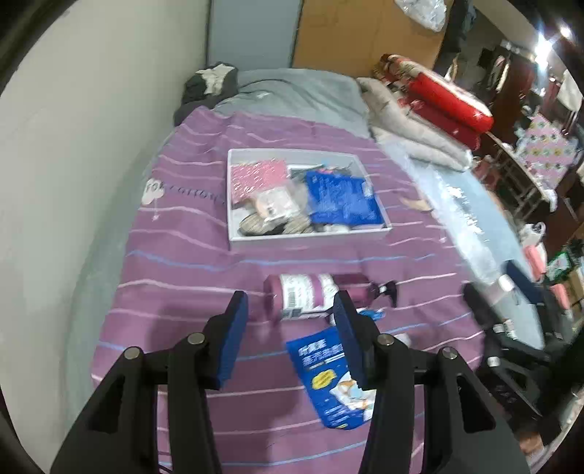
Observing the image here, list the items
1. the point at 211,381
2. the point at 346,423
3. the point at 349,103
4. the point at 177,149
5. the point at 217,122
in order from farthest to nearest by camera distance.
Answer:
the point at 349,103, the point at 217,122, the point at 177,149, the point at 346,423, the point at 211,381

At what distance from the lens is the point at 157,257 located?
0.249m

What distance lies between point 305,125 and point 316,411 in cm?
60.9

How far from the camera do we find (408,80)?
1.982 ft

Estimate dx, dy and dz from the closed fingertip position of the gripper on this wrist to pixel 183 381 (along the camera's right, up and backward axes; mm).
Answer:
(-33, -9, 76)

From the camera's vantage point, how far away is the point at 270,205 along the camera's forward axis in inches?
12.54

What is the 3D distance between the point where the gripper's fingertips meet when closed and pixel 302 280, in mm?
125

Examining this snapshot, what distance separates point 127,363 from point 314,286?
0.213m

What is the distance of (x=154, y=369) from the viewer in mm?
62

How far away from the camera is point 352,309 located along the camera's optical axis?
0.320ft

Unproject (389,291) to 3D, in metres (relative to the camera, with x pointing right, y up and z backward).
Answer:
(0.148, -0.076, -0.303)

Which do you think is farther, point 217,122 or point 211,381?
point 217,122

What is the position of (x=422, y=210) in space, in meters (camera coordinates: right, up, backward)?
(0.288, 0.066, -0.423)

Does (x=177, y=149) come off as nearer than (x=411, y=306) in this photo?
No

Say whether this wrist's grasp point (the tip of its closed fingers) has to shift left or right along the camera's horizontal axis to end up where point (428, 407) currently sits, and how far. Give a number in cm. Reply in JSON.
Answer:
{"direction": "right", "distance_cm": 5.0}

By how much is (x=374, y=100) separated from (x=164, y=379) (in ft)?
3.425

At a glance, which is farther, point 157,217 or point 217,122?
point 217,122

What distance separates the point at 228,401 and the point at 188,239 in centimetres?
21.0

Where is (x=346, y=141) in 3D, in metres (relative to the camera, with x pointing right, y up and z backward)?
(0.152, 0.263, -0.541)

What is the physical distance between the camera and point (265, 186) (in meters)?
0.342

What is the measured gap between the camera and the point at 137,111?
41.2cm

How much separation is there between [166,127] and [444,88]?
101.6 centimetres

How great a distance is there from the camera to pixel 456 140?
71.5cm

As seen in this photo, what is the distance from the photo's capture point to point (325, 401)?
0.187 m

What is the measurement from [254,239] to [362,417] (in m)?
0.258

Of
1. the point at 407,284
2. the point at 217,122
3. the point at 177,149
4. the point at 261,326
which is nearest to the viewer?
the point at 261,326

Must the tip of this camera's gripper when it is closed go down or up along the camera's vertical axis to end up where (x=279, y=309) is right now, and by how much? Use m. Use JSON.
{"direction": "down", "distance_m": 0.040}
